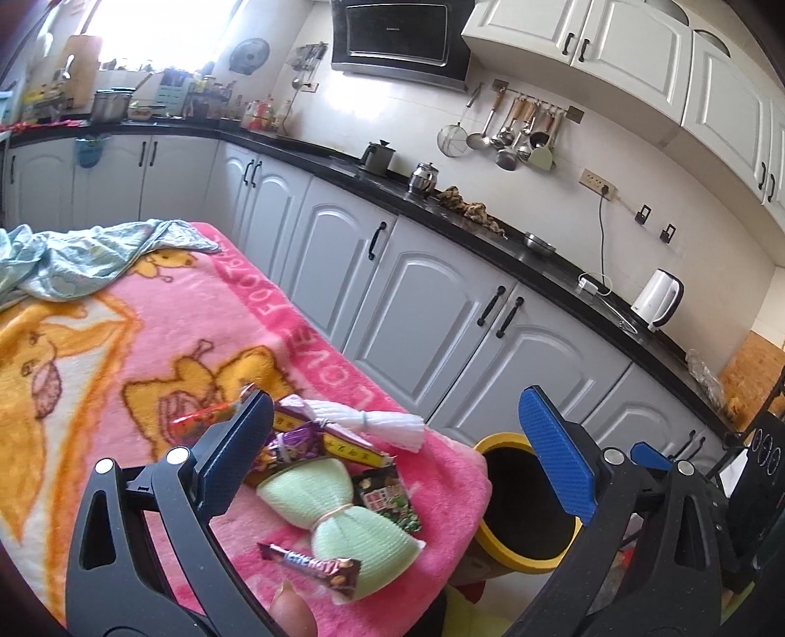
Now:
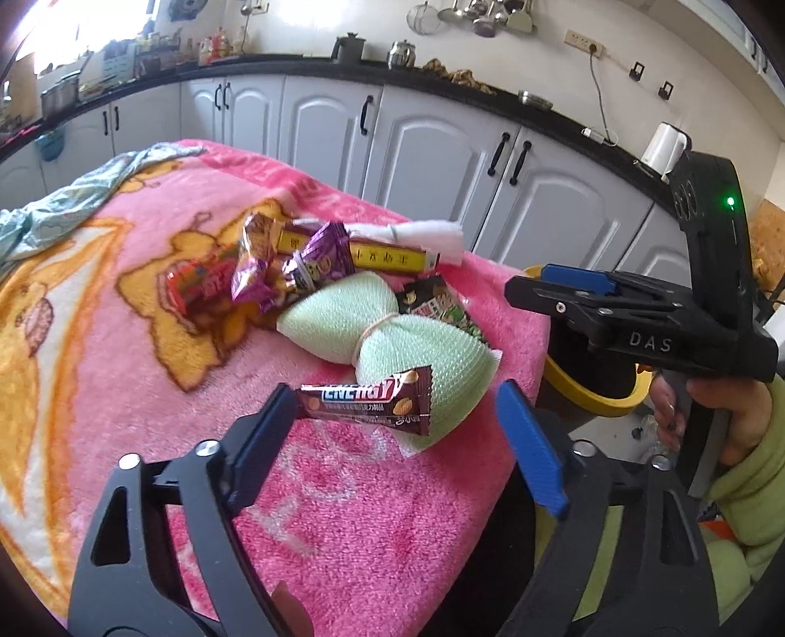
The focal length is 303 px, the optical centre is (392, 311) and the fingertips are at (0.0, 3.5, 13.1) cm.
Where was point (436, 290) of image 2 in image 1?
[388, 481]
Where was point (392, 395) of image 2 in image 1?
[332, 571]
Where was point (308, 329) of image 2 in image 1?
[281, 504]
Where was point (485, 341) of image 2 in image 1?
[417, 527]
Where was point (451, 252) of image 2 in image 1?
[411, 441]
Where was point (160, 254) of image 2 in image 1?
[163, 376]
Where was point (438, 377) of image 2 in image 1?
[369, 560]
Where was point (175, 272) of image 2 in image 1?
[176, 405]
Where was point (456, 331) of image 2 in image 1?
[391, 527]
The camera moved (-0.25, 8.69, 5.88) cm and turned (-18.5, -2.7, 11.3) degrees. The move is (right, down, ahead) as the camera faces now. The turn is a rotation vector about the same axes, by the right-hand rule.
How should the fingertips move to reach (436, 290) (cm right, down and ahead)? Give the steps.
Same point in image 1: (388, 481)
Lens distortion: too large to triangulate
Depth ≈ 24.0 cm
Right of the camera = (x - centre x) * depth / focal length = (436 - 392) * 24.0 / 303 = 3.5 cm
Down from the camera = (y - centre y) * depth / focal length = (290 - 311) * 24.0 / 303 = -1.7 cm
From the fingertips = (right, down, depth) - fingertips = (3.5, -1.7, 24.0) - (0.0, 3.5, 13.1) = (3.5, -5.2, 10.9) cm
Between the fingers? no
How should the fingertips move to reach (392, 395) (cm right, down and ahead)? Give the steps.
Same point in image 1: (332, 571)
Lens distortion: too large to triangulate
Depth ≈ 13.8 cm
Right of the camera = (x - centre x) * depth / focal length = (392 - 392) * 13.8 / 303 = 0.0 cm
Down from the camera = (y - centre y) * depth / focal length = (395 - 311) * 13.8 / 303 = 3.8 cm
From the fingertips = (right, down, depth) - fingertips = (0.0, 3.8, 13.8) - (0.0, 3.5, 13.1) = (0.0, 0.3, 0.7) cm
Between the fingers? maybe
